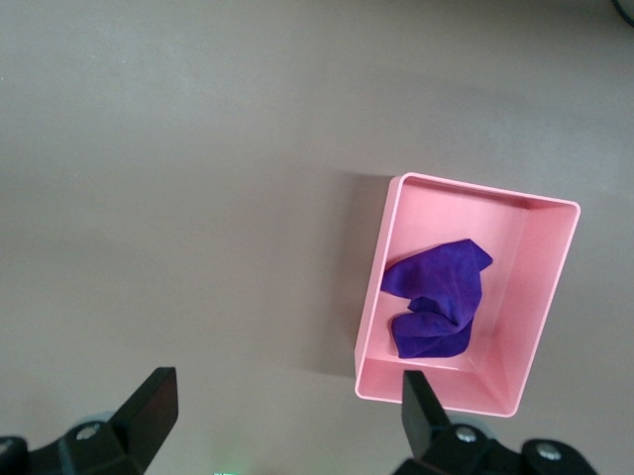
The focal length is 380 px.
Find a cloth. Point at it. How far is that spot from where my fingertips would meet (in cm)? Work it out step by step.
Where the fingertips would meet: at (294, 378), depth ≈ 16.4 cm
Cloth: at (436, 302), depth ≈ 57.8 cm
Ahead = object depth - fingertip depth = 57.8 - 16.4 = 41.4 cm
Right of the fingertips ≈ 18.7 cm
Down from the fingertips ≈ 3.6 cm
Total distance = √(ahead² + right² + down²) = √(41.4² + 18.7² + 3.6²) = 45.6 cm
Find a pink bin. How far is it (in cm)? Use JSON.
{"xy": [540, 308], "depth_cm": 53.3}
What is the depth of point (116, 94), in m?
0.543
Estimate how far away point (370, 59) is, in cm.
53.9
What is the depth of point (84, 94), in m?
0.541
